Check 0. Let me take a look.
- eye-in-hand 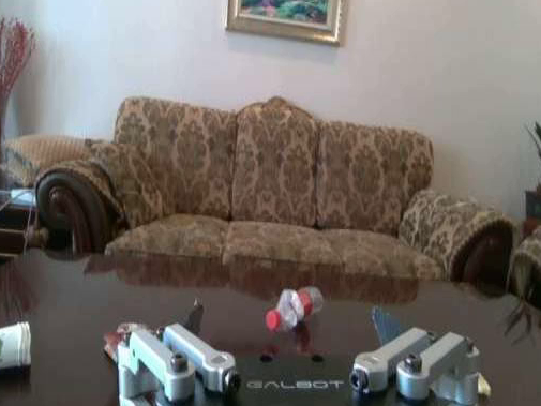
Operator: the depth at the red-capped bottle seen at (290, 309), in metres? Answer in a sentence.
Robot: In this image, the depth of the red-capped bottle seen at (290, 309) is roughly 0.85 metres.
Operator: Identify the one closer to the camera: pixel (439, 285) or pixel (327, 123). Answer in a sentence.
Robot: For pixel (439, 285) versus pixel (327, 123), closer to the camera is pixel (439, 285).
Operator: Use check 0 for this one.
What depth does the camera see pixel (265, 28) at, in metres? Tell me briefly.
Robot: The z-distance from the camera to pixel (265, 28) is 2.46 metres.
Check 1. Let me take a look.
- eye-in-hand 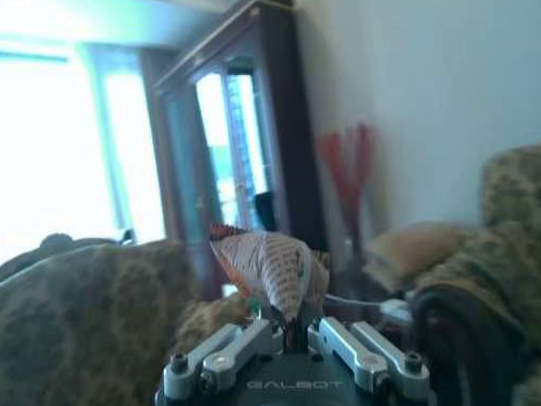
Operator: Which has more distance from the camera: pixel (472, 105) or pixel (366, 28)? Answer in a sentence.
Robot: Comparing how far pixel (366, 28) and pixel (472, 105) are from the camera, the farther is pixel (366, 28).
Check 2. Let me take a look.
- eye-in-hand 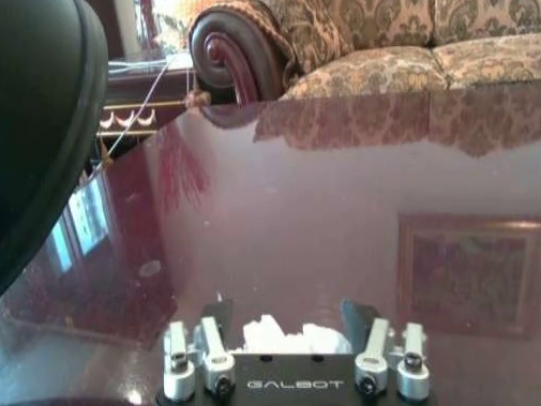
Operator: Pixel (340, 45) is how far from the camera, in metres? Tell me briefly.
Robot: Along the camera's viewing axis, pixel (340, 45) is 1.44 metres out.
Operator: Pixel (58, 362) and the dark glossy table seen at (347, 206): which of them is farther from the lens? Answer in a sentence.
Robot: Of pixel (58, 362) and the dark glossy table seen at (347, 206), the one sitting further away is the dark glossy table seen at (347, 206).
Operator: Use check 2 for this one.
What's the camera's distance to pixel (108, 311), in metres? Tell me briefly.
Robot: The depth of pixel (108, 311) is 0.29 metres.
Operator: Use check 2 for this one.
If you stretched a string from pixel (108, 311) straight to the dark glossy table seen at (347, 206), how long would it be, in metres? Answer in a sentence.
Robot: Taking depth into account, pixel (108, 311) and the dark glossy table seen at (347, 206) are 0.25 metres apart.
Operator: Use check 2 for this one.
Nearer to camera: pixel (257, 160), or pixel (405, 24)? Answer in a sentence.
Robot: Weighing pixel (257, 160) against pixel (405, 24) for camera distance, the nearer is pixel (257, 160).
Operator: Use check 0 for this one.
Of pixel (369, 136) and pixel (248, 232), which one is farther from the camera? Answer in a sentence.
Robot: Of the pair pixel (248, 232) and pixel (369, 136), the one farther out is pixel (369, 136).
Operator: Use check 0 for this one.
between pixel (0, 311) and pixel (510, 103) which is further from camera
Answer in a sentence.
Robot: Checking pixel (0, 311) against pixel (510, 103), the farther from the camera turns out to be pixel (510, 103).
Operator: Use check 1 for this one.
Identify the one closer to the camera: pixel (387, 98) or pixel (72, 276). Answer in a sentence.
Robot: Between pixel (72, 276) and pixel (387, 98), the nearer to the camera turns out to be pixel (72, 276).
